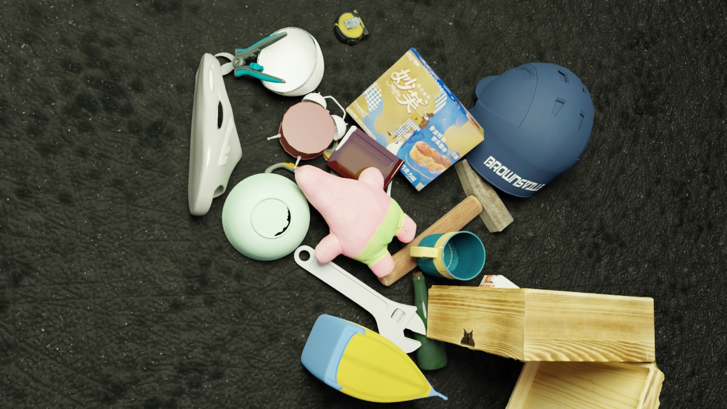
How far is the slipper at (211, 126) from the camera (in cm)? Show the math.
Edges: (212, 54), (202, 215)
Actual size across the line of sight ≈ 26.4 cm
Size in the image = sqrt((212 - 202)^2 + (215 - 54)^2) = 161 px
Focal length ≈ 520 px
Depth = focal length * actual size / size in the image = 520 * 26.4 / 161 = 85.3 cm
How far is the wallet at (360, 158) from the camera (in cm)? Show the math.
Edges: (338, 144), (391, 181)
Actual size across the line of sight ≈ 11.5 cm
Size in the image = sqrt((391 - 338)^2 + (181 - 144)^2) = 65 px
Depth = focal length * actual size / size in the image = 520 * 11.5 / 65 = 92.0 cm
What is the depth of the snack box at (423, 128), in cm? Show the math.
Edges: (378, 77), (454, 163)
Actual size across the line of sight ≈ 20.8 cm
Size in the image = sqrt((454 - 378)^2 + (163 - 77)^2) = 115 px
Depth = focal length * actual size / size in the image = 520 * 20.8 / 115 = 94.1 cm
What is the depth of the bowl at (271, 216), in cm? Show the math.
Edges: (221, 216), (309, 216)
Actual size across the line of sight ≈ 14.7 cm
Size in the image = 309 - 221 = 88 px
Depth = focal length * actual size / size in the image = 520 * 14.7 / 88 = 86.9 cm
